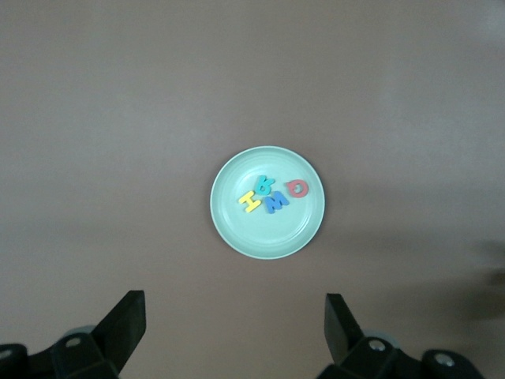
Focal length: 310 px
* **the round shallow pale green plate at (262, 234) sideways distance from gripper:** 2.3 cm to the right
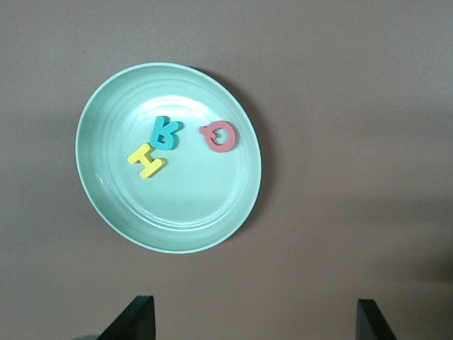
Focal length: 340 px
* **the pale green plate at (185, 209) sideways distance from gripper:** 9.4 cm to the left
